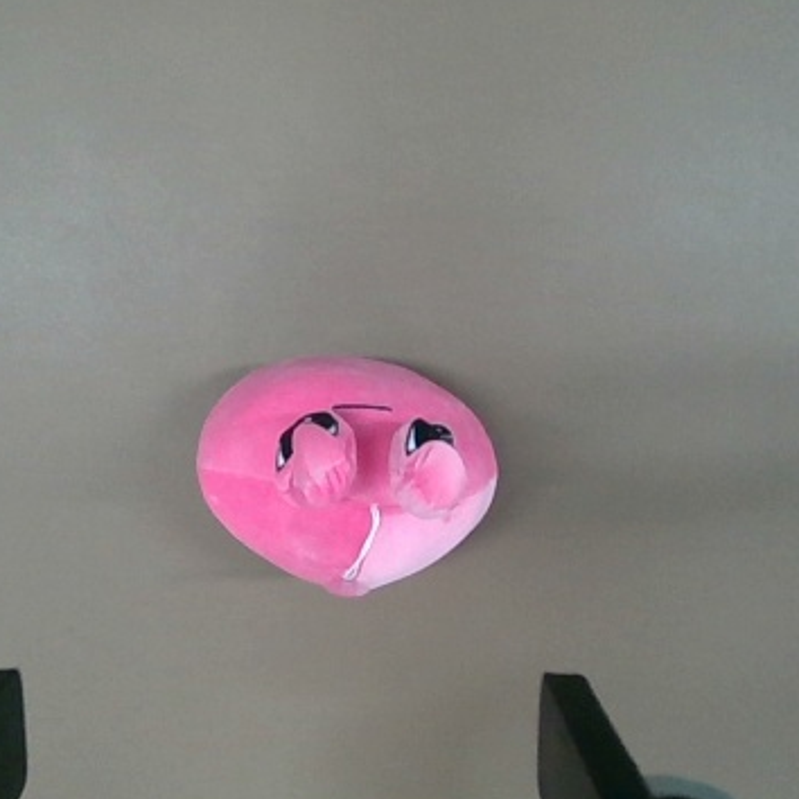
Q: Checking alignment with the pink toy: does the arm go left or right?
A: Going by the photo, right.
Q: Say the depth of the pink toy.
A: Looks like 468 mm.
